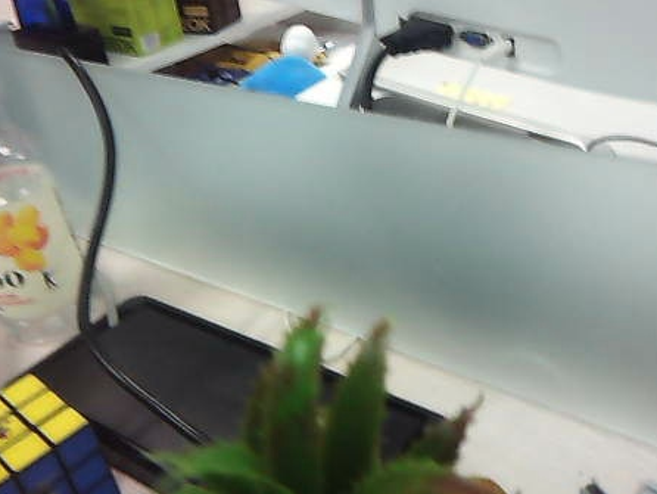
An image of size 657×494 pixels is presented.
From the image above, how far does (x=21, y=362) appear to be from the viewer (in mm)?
465

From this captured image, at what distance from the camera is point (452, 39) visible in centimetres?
46.7

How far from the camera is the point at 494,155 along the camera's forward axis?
0.318m

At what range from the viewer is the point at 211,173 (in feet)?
1.489

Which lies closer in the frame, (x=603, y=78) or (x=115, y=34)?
(x=603, y=78)

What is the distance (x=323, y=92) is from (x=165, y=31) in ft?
0.674

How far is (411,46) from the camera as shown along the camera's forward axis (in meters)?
0.472

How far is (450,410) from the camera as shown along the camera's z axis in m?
0.386

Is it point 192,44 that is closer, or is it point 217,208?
point 217,208

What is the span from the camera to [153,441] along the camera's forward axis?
0.384 m

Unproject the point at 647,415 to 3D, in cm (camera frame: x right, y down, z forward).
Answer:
(16.7, 8.8, 34.3)

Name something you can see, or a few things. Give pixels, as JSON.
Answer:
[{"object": "crown", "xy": [327, 471]}]

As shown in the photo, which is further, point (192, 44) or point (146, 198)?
point (192, 44)

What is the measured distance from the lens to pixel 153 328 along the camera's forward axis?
0.479m

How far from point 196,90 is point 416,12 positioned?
176 millimetres

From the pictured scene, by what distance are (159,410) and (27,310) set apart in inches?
5.24

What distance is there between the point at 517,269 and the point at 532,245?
0.019 metres

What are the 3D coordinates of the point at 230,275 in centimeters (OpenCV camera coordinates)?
(-7.2, 2.1, 50.4)
